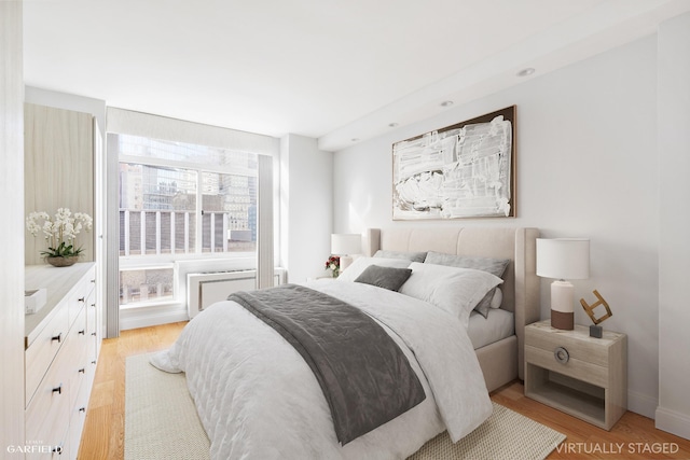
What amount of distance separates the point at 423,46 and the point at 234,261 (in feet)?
12.0

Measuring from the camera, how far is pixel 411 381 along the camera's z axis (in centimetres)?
170

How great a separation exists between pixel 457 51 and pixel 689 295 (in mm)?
2208

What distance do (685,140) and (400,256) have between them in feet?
7.41

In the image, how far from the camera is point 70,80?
3.07 metres

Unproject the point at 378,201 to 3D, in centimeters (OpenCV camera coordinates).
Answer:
(45, -37, 434)

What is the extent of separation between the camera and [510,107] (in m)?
2.85

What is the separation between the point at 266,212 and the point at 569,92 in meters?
3.82

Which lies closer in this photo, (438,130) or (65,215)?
(65,215)

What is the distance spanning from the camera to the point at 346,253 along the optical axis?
14.0ft

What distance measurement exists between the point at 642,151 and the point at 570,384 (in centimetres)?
174

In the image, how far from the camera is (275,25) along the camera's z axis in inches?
89.8

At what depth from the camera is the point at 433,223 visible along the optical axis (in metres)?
3.60

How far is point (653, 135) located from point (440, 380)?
2078 millimetres

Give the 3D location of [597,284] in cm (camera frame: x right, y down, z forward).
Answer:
(181, 39, 236)

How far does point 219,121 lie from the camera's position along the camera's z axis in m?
4.22

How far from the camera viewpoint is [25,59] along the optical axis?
2678 millimetres

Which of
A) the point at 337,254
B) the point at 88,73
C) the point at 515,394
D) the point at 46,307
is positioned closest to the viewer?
the point at 46,307

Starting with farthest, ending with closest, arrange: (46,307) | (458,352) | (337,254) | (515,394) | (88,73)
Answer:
(337,254), (88,73), (515,394), (458,352), (46,307)

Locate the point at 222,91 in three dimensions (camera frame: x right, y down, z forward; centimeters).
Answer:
(-123, -140, 330)

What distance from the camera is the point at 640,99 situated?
2.17 meters

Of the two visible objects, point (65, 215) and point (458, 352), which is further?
point (65, 215)

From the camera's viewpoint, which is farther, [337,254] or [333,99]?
[337,254]
